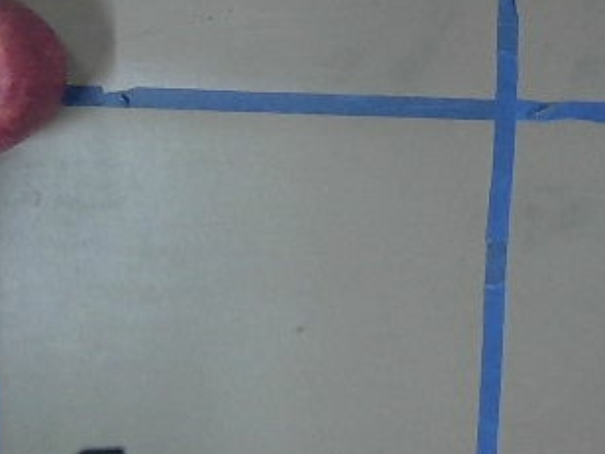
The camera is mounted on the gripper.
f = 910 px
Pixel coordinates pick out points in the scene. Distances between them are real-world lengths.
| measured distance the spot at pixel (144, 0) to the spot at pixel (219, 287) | 141 mm |
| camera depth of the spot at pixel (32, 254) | 449 mm |
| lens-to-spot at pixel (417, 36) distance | 417 mm |
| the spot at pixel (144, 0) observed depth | 421 mm |
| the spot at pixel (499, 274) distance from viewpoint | 438 mm |
